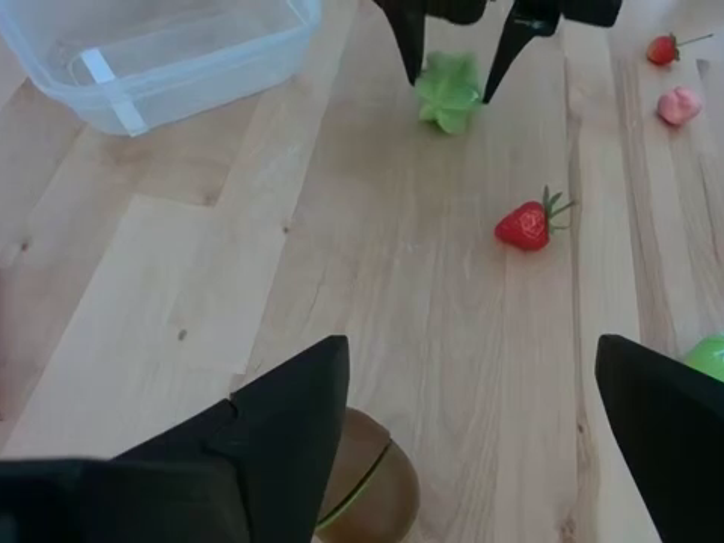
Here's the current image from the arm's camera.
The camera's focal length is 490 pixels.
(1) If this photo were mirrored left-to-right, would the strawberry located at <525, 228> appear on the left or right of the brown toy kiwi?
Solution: Left
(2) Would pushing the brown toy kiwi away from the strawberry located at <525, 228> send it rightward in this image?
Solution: No
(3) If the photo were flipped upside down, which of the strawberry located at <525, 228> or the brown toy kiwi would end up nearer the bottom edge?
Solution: The strawberry
